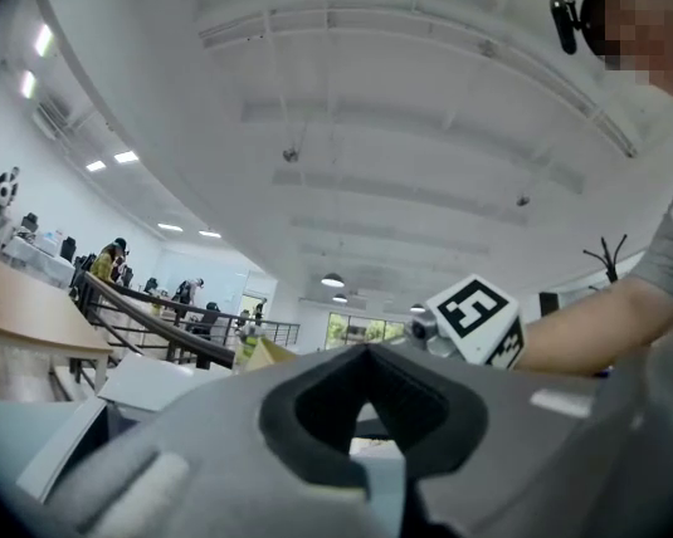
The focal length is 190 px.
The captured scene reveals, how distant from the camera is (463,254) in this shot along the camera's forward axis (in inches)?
177.97

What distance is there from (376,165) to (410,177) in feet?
2.183

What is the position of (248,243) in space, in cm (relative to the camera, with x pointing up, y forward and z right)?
(48.3, 357.0, -173.7)

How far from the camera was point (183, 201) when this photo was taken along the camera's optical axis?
1.972 m

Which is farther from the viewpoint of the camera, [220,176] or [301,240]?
[301,240]

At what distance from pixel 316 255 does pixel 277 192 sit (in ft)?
7.934

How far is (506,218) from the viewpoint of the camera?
3.026m

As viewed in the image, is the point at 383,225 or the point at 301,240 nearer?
the point at 383,225

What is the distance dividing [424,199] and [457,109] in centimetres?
180.8

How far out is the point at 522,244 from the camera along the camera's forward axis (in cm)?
329.9

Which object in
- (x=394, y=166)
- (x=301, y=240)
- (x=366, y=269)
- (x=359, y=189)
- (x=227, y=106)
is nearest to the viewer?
(x=227, y=106)

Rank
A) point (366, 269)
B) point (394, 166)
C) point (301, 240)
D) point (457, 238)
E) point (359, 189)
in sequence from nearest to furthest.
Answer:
point (394, 166) < point (359, 189) < point (457, 238) < point (301, 240) < point (366, 269)

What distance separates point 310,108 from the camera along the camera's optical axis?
6.688ft

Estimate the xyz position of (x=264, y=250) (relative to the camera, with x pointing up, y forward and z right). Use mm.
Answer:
(397, 4202, -1633)

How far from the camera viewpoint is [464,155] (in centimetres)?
216.6

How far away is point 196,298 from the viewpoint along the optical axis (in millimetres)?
4585

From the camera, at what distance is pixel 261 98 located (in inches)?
76.75

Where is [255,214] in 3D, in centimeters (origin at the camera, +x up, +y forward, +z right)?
(104.0, 348.6, -158.4)

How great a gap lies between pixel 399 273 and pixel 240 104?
5833 millimetres

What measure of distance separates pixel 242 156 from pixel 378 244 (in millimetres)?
3664

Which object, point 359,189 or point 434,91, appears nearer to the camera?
point 434,91

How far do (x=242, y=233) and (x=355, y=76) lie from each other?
3.031 meters

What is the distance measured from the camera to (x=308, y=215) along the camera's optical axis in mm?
4420
